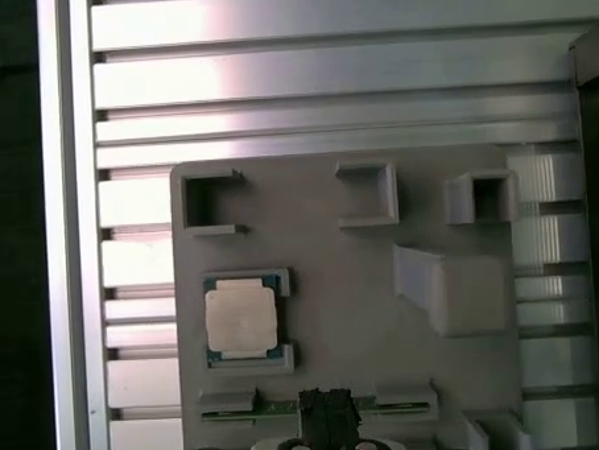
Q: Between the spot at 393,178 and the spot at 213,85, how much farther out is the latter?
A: about 4.7 cm
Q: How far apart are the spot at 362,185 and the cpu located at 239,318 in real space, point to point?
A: about 11.4 cm
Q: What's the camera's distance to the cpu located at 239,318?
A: about 32.2 cm
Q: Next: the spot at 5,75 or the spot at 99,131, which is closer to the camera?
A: the spot at 99,131
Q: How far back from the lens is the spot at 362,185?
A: about 33.7 cm
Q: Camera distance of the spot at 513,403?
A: about 33.7 cm
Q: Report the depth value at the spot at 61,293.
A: about 34.7 cm
